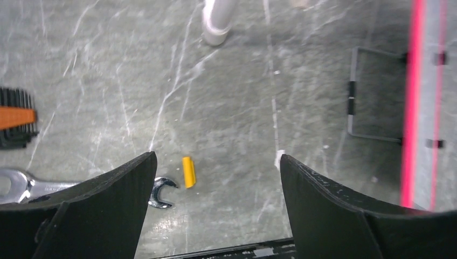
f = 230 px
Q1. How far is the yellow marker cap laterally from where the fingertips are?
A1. Left: 2.0 inches.

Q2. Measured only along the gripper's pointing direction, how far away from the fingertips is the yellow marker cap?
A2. About 3.4 inches.

